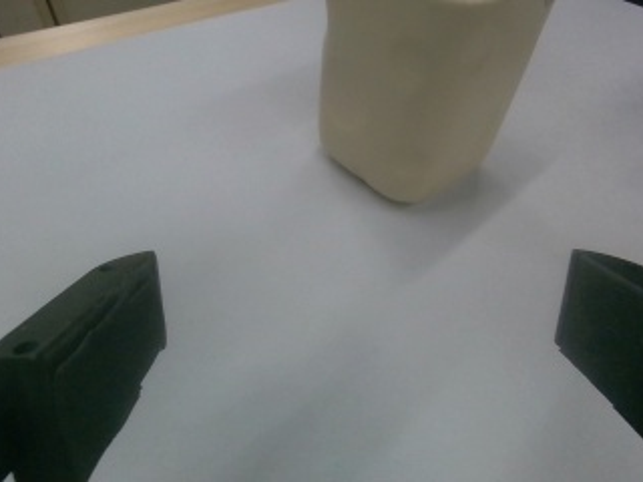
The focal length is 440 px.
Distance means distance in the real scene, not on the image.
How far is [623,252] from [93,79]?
342 millimetres

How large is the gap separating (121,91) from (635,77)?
0.399 metres

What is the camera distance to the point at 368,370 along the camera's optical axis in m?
0.173

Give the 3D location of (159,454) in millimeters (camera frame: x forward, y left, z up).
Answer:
(147, 55, -73)

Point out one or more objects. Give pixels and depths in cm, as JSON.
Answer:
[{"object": "cup", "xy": [424, 91], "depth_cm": 17.8}]

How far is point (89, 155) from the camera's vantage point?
244 millimetres

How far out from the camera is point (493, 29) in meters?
0.168

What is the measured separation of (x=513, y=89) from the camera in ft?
0.710

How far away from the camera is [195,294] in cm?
19.0

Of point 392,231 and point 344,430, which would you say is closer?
point 344,430

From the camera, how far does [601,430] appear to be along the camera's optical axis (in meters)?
0.163

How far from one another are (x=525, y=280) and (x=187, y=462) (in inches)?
6.52

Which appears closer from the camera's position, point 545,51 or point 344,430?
point 344,430

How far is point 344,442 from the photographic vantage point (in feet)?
0.505

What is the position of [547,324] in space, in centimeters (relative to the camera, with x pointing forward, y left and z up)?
(19.3, -10.0, -3.7)

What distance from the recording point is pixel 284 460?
14.9 centimetres

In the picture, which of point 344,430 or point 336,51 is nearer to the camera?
point 344,430

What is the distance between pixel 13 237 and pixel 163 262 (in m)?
0.074
